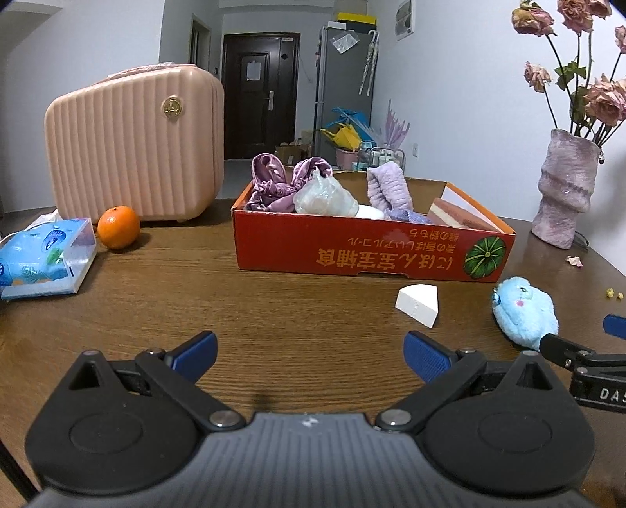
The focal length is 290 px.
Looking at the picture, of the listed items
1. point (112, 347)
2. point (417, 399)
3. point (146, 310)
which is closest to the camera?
point (417, 399)

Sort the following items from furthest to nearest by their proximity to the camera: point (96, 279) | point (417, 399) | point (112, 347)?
point (96, 279) → point (112, 347) → point (417, 399)

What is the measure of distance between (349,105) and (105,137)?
2798 millimetres

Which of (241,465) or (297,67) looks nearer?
(241,465)

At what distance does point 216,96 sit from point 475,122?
1169 millimetres

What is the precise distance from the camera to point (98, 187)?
359 mm

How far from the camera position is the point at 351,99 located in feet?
8.58

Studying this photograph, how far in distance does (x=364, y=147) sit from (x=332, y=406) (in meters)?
2.23

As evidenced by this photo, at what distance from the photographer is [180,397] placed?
0.07 meters

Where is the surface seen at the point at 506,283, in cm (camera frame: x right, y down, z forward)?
(20.7, 2.3, 26.1)

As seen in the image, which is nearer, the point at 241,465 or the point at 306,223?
the point at 241,465

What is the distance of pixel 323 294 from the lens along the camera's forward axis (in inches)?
11.56

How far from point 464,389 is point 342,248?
23.8 centimetres

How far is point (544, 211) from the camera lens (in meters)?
0.48

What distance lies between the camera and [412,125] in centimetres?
174.6

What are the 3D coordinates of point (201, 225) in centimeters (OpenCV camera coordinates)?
(-16.8, -5.5, 42.3)

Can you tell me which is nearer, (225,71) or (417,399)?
(417,399)

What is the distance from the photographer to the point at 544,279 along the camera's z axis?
1.138ft

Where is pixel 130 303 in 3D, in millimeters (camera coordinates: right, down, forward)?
(-185, 43, 255)

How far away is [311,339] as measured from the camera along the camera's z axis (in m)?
0.24

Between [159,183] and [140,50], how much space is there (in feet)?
8.53

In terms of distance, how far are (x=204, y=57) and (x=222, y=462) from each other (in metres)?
4.31

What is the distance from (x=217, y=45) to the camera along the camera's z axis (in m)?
3.38
